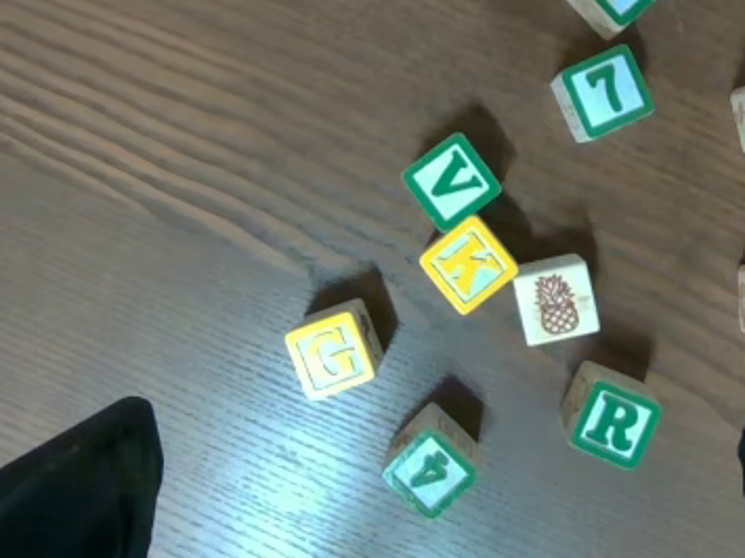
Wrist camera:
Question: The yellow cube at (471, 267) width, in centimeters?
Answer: 3.1 cm

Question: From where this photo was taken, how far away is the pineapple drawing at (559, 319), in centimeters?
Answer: 27.7 cm

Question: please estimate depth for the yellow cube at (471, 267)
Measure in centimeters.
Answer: 27.7 cm

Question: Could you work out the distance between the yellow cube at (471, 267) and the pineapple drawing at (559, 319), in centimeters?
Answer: 4.2 cm

